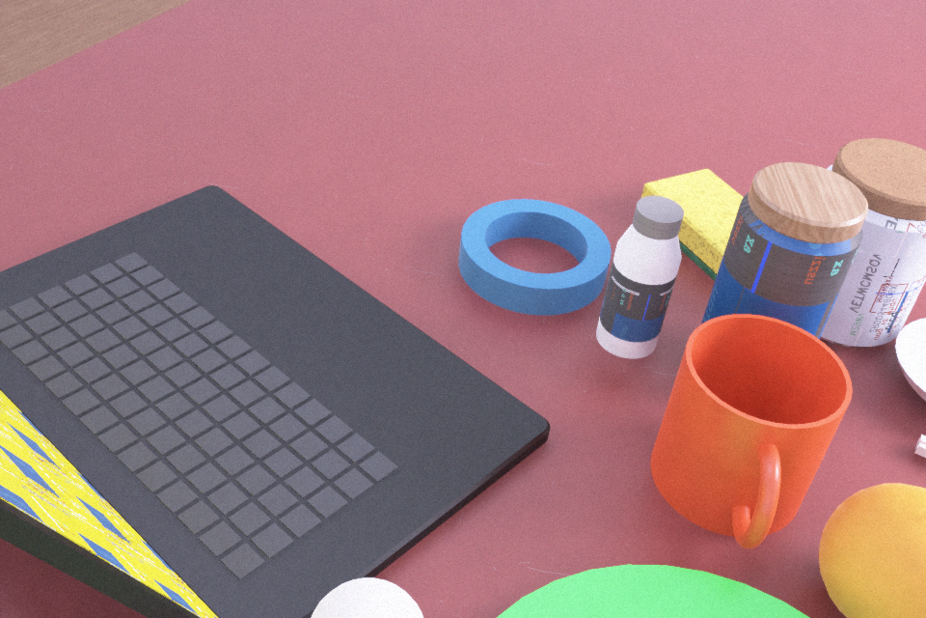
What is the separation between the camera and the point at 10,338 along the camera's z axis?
2.059ft

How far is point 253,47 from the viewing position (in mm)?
985

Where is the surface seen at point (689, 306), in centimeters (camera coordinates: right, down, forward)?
(16.5, -0.2, 73.9)

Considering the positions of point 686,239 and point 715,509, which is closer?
point 715,509

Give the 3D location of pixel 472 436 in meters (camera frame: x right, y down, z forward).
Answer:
(0.005, 0.076, 0.603)

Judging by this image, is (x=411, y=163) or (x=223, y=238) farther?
(x=411, y=163)

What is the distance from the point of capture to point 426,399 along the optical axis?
0.623 meters

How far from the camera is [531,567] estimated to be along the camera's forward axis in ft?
1.804

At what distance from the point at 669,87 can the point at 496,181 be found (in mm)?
266

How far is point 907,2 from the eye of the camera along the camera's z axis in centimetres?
124.3

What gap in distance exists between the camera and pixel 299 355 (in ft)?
2.106

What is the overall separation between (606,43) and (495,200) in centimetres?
33.7

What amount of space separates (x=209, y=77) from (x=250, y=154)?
137 mm

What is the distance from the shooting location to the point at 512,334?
696 mm

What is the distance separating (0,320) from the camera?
0.639 metres

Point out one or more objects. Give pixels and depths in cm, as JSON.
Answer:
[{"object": "bottle", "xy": [641, 279], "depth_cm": 64.6}, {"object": "laptop", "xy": [230, 417], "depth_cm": 59.6}]

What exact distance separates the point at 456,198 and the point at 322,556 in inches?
14.53

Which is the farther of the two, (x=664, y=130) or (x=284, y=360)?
(x=664, y=130)
